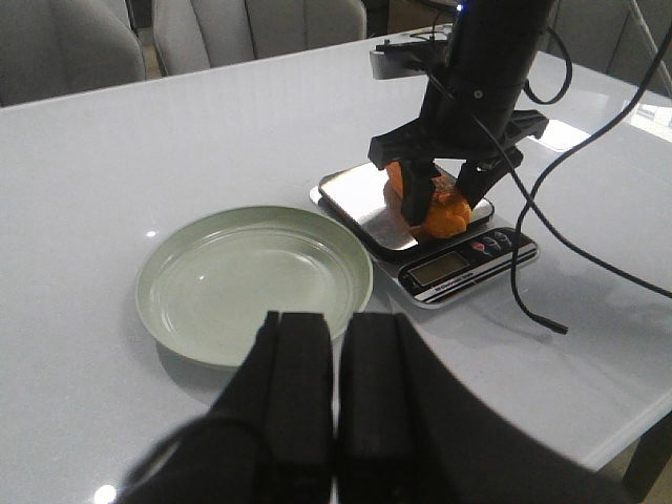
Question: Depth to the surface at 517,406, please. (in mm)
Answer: 372 mm

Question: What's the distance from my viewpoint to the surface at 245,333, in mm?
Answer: 409 mm

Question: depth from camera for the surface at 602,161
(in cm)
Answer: 65.5 cm

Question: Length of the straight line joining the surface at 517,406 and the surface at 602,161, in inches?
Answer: 16.1 in

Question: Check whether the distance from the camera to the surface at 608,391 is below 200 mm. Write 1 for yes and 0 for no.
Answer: 0

